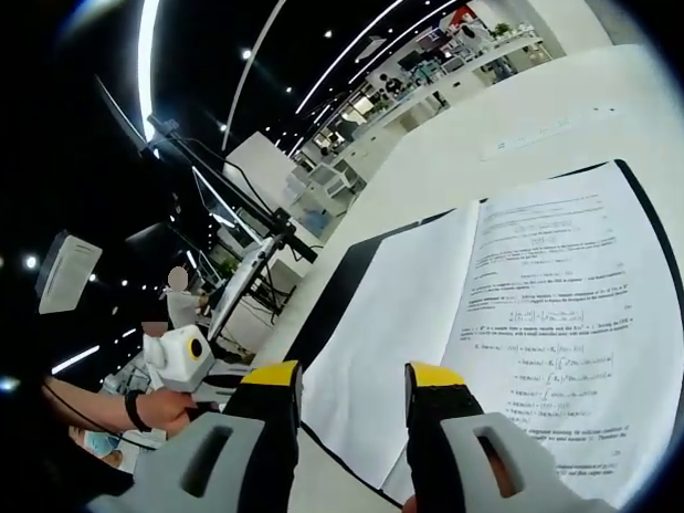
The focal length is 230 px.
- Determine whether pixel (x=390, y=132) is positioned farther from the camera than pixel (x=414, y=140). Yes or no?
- Yes
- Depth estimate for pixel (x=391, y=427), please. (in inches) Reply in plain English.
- The depth is 5.5 inches.
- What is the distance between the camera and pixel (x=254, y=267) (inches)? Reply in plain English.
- I'd say 18.6 inches.
